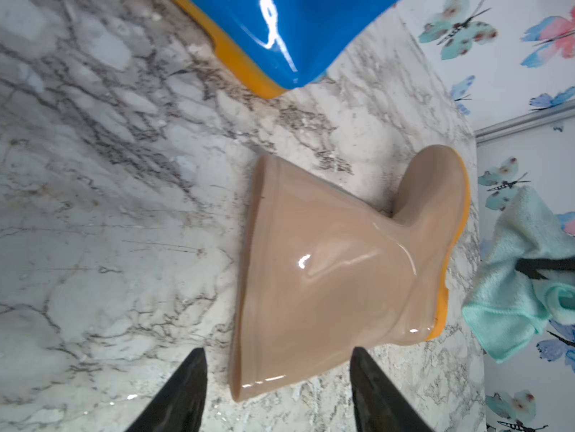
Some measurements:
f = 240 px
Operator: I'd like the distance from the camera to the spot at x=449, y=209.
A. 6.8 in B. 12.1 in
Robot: B
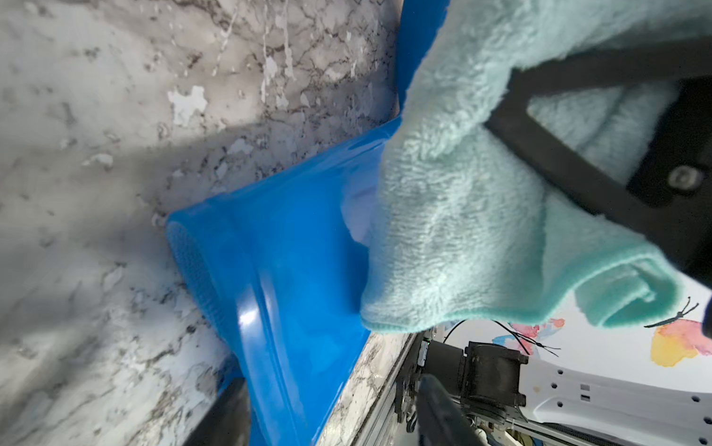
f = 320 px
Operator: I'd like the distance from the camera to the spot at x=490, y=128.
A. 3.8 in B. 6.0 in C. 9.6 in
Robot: A
